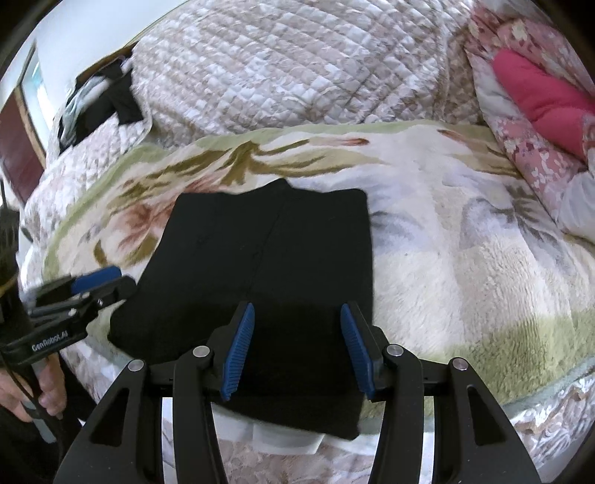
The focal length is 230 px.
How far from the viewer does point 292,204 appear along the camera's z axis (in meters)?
0.200

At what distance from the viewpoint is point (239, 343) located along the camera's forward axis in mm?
85

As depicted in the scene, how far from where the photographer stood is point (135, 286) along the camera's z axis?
0.161 metres

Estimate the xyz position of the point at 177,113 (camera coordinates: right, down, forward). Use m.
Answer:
(-0.308, -0.354, 0.460)

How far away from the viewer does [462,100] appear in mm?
311

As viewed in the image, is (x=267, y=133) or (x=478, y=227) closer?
(x=478, y=227)

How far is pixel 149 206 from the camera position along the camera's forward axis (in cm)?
34.4

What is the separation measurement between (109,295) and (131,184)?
1.237ft

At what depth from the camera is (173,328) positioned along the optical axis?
0.456 ft

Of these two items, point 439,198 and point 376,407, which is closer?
point 376,407

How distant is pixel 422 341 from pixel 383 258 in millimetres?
73

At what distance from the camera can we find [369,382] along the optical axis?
0.211 feet

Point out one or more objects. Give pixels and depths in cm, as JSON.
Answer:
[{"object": "black pants", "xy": [268, 282], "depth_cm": 15.1}, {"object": "floral blanket", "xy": [464, 282], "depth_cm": 14.2}]

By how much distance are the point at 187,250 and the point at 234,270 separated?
56mm

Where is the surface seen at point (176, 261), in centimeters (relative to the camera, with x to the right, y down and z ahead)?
(-10.3, 1.0, 17.9)

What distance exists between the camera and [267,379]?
11.3 centimetres

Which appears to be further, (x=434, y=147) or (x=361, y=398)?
(x=434, y=147)

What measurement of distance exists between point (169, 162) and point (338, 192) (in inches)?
14.87
